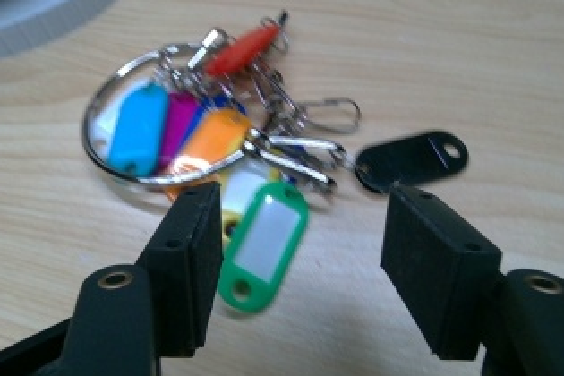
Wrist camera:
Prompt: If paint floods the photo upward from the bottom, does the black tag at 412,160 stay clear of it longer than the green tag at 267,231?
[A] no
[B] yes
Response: B

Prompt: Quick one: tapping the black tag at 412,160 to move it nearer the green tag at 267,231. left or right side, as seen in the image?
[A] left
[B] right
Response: B

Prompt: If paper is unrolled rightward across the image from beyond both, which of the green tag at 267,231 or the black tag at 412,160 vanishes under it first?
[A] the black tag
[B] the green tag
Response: B

